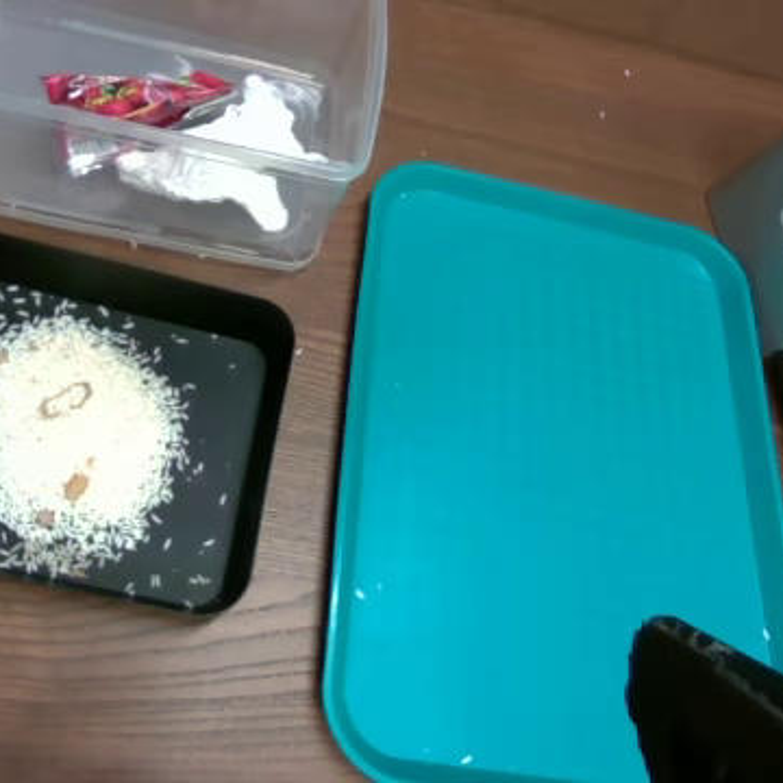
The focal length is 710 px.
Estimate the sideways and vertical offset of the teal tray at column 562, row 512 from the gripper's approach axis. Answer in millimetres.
170 millimetres to the right; 195 millimetres down.

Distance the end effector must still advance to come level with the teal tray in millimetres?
301 millimetres.

